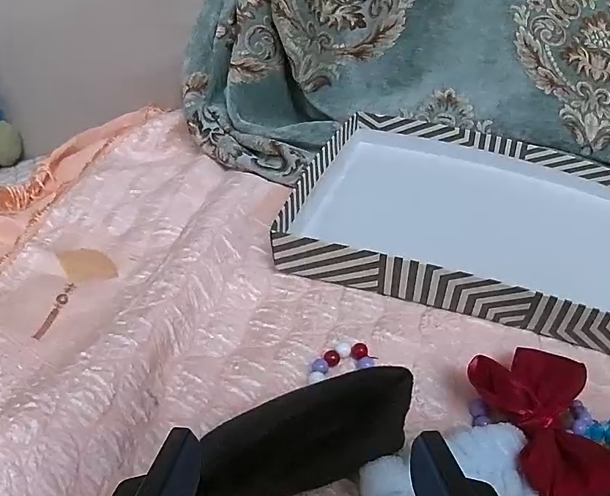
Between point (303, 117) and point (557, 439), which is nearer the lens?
point (557, 439)

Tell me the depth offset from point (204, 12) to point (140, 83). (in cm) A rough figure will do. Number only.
12

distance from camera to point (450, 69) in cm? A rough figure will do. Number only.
46

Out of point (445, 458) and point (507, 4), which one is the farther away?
point (507, 4)

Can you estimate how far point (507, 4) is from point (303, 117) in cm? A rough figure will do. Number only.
27

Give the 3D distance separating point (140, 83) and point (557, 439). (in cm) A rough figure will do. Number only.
62

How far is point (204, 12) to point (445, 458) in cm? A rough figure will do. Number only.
50

